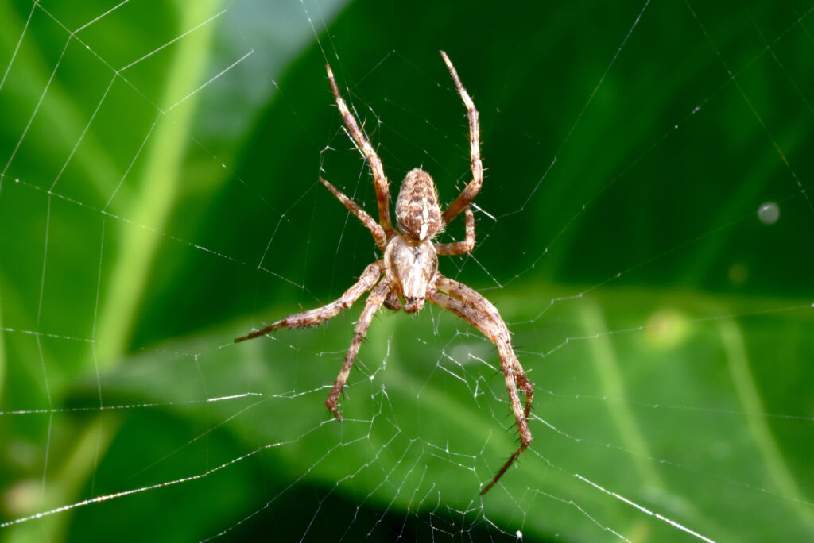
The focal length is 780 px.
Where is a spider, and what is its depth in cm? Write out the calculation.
Pixel: (416, 266)
Edges: (329, 64), (485, 490)
Apparent size = √((485 - 329)² + (490 - 64)²) = 454 px
Physical size ≈ 2.6 cm
Depth = focal length · physical size / apparent size = 780 · 2.6 / 454 = 4.5 cm
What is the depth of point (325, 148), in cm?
3.9
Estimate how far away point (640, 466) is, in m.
0.037
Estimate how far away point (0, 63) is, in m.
0.034
